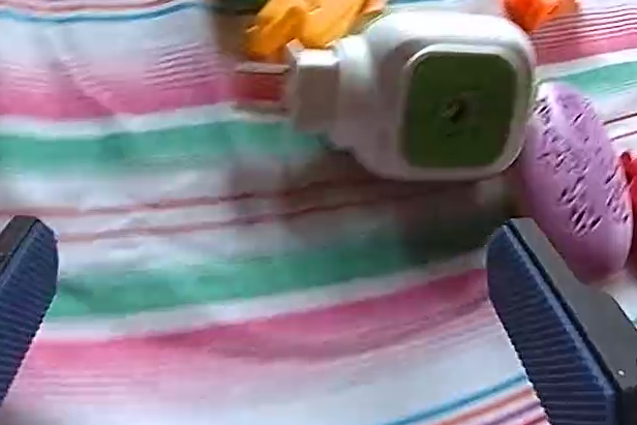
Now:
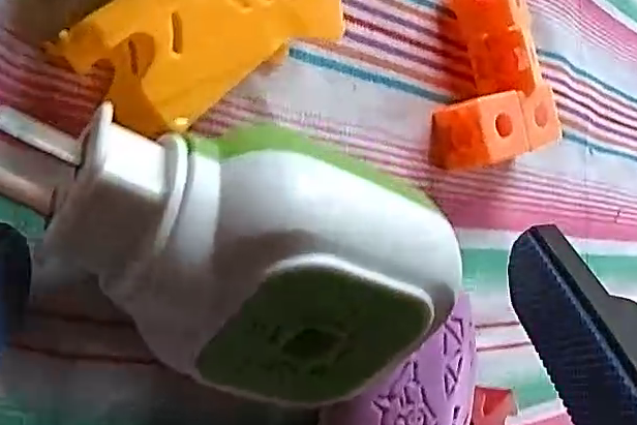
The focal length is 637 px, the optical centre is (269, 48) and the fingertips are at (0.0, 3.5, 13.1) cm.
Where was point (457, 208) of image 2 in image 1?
[549, 49]
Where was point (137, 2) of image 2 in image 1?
out of view
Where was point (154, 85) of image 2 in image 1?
[310, 30]
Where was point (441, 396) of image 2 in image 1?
[579, 143]
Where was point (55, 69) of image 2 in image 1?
[255, 63]
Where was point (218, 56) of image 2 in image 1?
[338, 3]
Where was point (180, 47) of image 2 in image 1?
[315, 6]
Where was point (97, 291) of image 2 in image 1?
[327, 145]
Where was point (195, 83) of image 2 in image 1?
[333, 22]
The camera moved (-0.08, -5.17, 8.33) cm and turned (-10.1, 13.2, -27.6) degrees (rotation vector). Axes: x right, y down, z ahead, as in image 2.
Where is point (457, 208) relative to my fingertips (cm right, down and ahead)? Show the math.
In image 1: (549, 49)
Lens distortion: significant, but it mostly cancels in the depth
Without the rotation = (549, 49) rotated by (10.1, -13.2, 27.6) degrees = (388, 32)
Parallax in y = 32 - 208 = -176 px
Pixels from centre = 32 - 48 = -16 px
Depth = (focal length * move down - pixels from centre * move ahead) / parallax = (637 * (-5.17) - (-16) * 8.33) / (-176) = (-3293.29 - (-133.28)) / (-176) = -3160.01 / (-176) = 18.0 cm
Right of the camera: about 5.6 cm
Down from the camera: about 4.8 cm
From the fingertips = (right, down, depth) - fingertips = (5.6, 4.8, 18.0) - (0.0, 3.5, 13.1) = (5.6, 1.3, 4.9) cm
Would the fingertips close on that exact spot? no
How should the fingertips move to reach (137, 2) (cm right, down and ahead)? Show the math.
In image 1: out of view, so can't triangulate
Depth: about 11.9 cm
Right of the camera = (x - centre x) * depth / focal length = (137 - 269) * 11.9 / 637 = -2.5 cm
Down from the camera = (y - centre y) * depth / focal length = (2 - 48) * 11.9 / 637 = -0.9 cm
From the fingertips = (right, down, depth) - fingertips = (-2.5, -0.9, 11.9) - (0.0, 3.5, 13.1) = (-2.5, -4.4, -1.2) cm
Would the fingertips close on that exact spot? no
